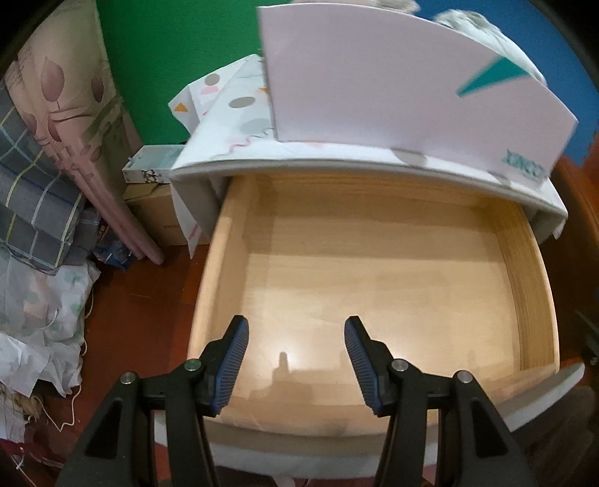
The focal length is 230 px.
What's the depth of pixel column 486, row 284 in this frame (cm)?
24.2

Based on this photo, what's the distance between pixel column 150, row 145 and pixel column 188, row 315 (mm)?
529

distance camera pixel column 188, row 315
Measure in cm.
58.8

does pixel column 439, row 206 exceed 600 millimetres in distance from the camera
No.

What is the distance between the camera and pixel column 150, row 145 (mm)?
540

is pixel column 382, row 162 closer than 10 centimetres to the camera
No.

